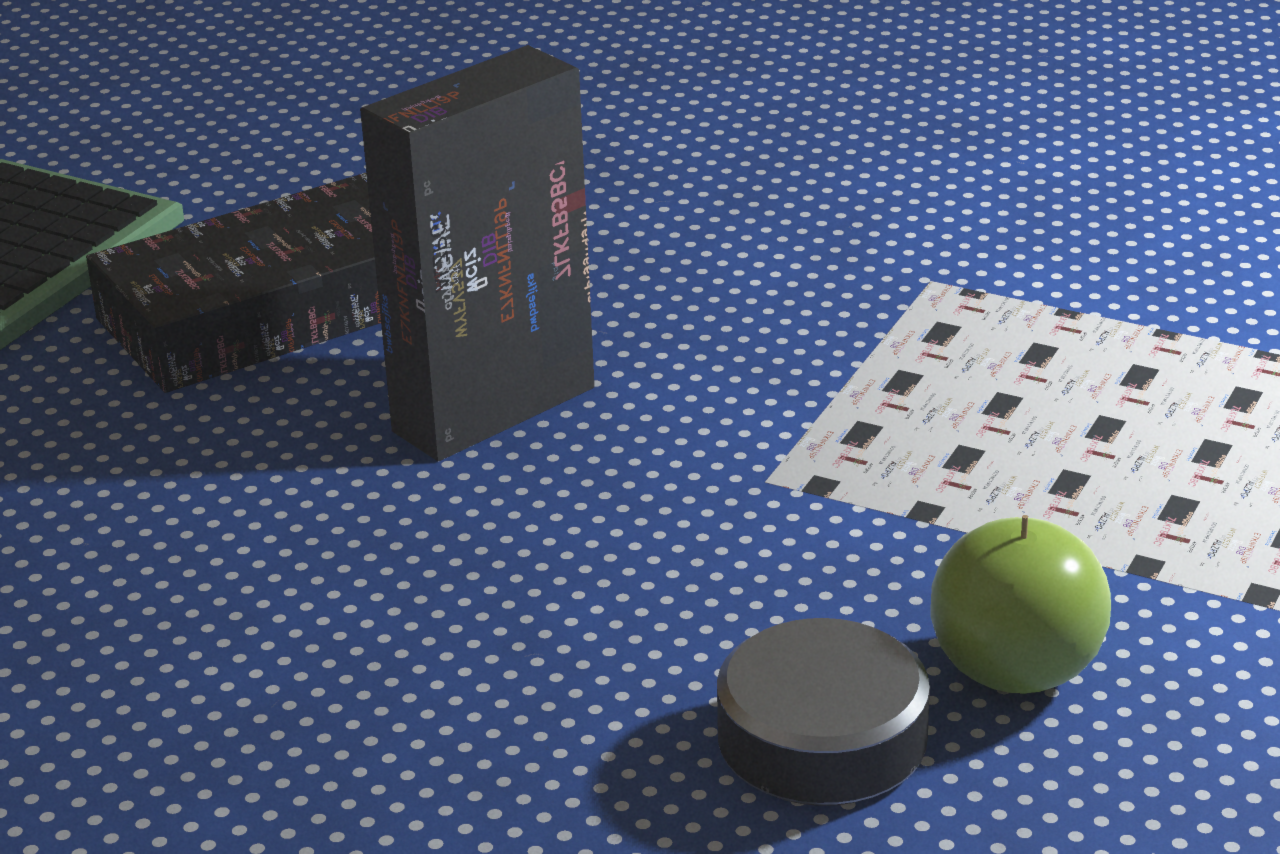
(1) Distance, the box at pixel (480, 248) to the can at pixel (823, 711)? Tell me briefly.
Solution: I'd say 30.7 cm.
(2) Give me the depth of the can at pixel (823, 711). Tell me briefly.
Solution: Estimated at 103.2 cm.
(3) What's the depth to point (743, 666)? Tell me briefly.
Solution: It's about 105.8 cm away.
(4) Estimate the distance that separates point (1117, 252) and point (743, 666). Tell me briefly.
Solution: Around 45.3 cm.
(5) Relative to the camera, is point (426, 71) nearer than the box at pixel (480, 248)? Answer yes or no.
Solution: no
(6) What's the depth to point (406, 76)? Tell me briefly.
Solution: Roughly 162.8 cm from the viewpoint.
